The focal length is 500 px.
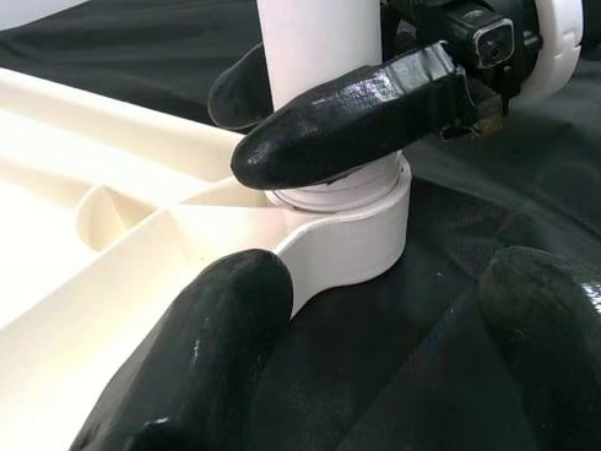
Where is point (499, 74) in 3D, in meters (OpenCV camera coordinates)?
(0.055, -0.042, 0.135)

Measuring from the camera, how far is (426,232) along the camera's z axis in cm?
18.9

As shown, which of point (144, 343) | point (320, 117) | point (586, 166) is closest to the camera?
point (144, 343)

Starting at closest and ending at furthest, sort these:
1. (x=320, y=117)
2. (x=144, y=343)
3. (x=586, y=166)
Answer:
(x=144, y=343)
(x=320, y=117)
(x=586, y=166)

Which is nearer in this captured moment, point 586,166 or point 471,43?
point 471,43

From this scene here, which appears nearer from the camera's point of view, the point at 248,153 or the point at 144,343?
the point at 144,343

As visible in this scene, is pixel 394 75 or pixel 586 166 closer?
pixel 394 75

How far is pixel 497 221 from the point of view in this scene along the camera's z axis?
0.614 feet

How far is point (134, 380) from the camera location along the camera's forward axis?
62mm

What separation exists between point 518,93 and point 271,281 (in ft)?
0.335

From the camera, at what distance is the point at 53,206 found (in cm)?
18.8

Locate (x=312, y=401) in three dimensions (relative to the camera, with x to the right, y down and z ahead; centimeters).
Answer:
(0.3, 5.0, 14.1)

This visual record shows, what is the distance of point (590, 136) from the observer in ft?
0.725

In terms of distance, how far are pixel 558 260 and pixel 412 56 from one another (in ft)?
0.231

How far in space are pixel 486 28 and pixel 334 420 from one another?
111mm

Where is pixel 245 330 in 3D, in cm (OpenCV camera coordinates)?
(-0.8, 1.6, 7.7)

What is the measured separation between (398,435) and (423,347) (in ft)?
0.104

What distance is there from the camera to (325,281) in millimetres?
165

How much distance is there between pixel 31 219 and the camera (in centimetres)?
17.9

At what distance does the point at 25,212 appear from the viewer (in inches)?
7.20

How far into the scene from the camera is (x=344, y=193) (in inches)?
5.84

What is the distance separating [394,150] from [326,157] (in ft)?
0.064

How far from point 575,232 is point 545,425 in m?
0.129
